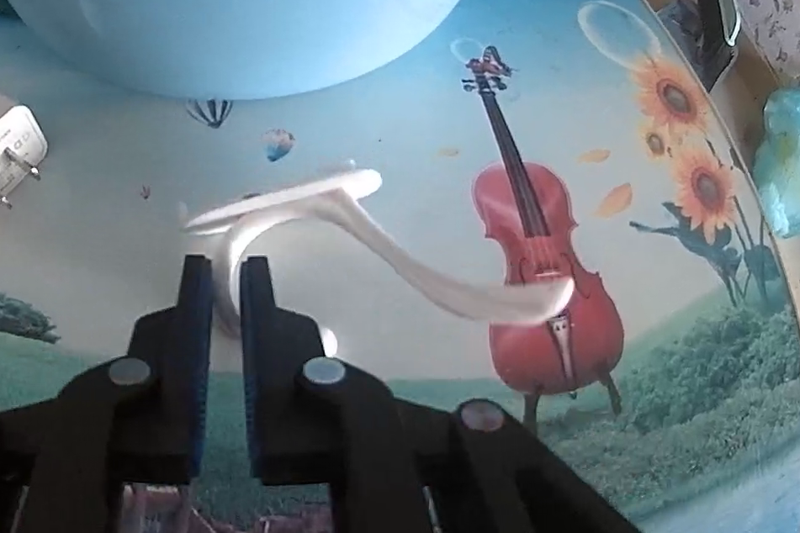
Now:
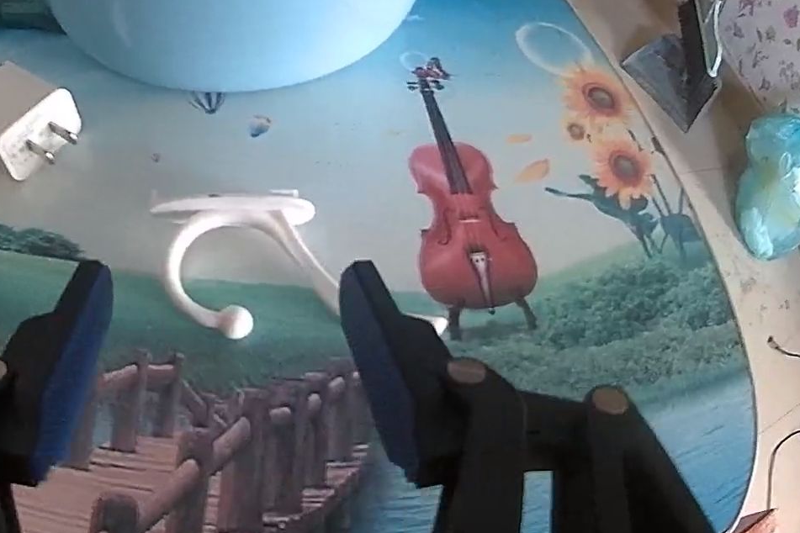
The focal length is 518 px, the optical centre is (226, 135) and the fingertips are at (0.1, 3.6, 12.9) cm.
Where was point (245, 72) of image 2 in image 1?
[260, 74]
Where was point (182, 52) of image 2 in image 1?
[179, 49]
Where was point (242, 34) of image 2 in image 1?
[257, 24]
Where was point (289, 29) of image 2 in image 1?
[319, 18]
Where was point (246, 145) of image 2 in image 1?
[262, 171]
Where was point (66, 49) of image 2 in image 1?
[33, 43]
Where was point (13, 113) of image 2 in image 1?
out of view
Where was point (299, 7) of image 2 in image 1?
out of view
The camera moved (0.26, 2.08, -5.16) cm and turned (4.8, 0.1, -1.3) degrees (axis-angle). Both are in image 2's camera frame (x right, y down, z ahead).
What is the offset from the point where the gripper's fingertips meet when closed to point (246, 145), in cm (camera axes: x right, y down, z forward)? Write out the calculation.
Match in image 1: (262, 171)
Lens distortion: small
Without the rotation = (262, 171) rotated by (-4.8, -0.1, 1.3) degrees = (260, 216)
Shift in y = 216 − 145 = 71 px
Pixels from centre = 216 − 135 = 81 px
Depth = (focal length × move down − pixels from centre × move ahead) / shift = (518 × 2.08 − 81 × (-5.16)) / 71 = (1077.44 − (-417.96)) / 71 = 1495.4 / 71 = 21.1 cm
Right of the camera = (x − centre x) × depth / focal length = (246 − 226) × 21.1 / 518 = 0.8 cm
Down from the camera = (y − centre y) × depth / focal length = (145 − 135) × 21.1 / 518 = 0.4 cm
From the fingertips = (right, down, depth) − fingertips = (0.8, 0.4, 21.1) − (0.1, 3.6, 12.9) = (0.7, -3.2, 8.2) cm
If I closed now, would that point be between the fingertips? no
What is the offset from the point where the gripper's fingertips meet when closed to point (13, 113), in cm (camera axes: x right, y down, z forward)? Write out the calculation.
Match in image 1: out of view, so can't triangulate
Estimated depth ≈ 19.0 cm
Right of the camera ≈ -8.3 cm
Down from the camera ≈ -0.8 cm
From the fingertips = (right, down, depth) − fingertips = (-8.3, -0.8, 19.0) − (0.1, 3.6, 12.9) = (-8.4, -4.4, 6.1) cm
If I closed now, would that point be between the fingertips? no
